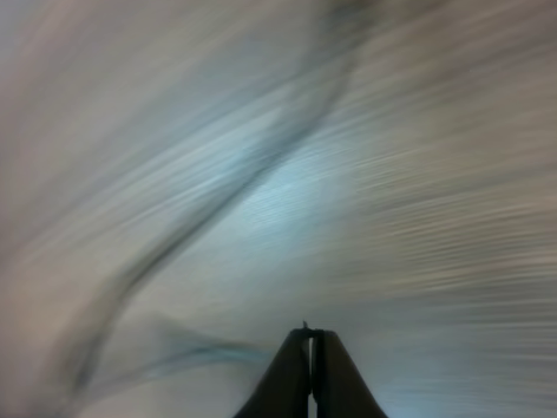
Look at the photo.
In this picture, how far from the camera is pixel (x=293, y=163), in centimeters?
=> 26.6
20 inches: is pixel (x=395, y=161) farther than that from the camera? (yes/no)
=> No
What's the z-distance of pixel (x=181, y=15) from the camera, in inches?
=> 12.8
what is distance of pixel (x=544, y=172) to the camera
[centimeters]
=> 17.4
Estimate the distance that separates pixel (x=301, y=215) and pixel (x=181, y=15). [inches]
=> 7.9
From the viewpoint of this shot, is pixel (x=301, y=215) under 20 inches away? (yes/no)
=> Yes
